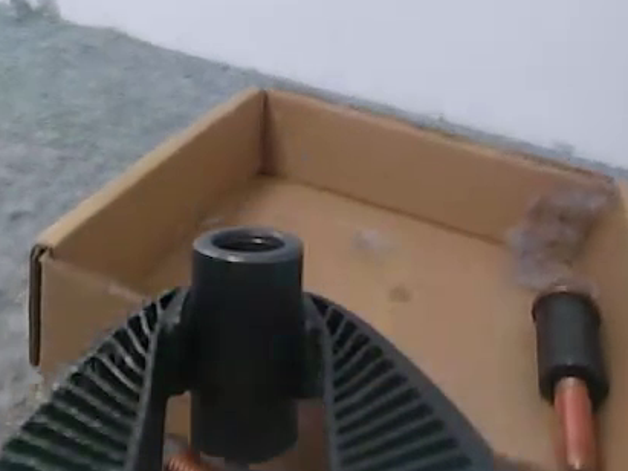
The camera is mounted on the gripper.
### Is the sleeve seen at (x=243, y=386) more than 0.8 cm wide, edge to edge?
Yes.

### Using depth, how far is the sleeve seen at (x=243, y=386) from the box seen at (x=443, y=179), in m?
The distance is about 0.217 m.

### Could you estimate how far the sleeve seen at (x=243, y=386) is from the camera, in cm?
Around 11.4 cm.

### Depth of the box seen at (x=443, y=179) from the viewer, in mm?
I'd estimate 314 mm.

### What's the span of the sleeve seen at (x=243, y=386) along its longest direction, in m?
Roughly 0.040 m.

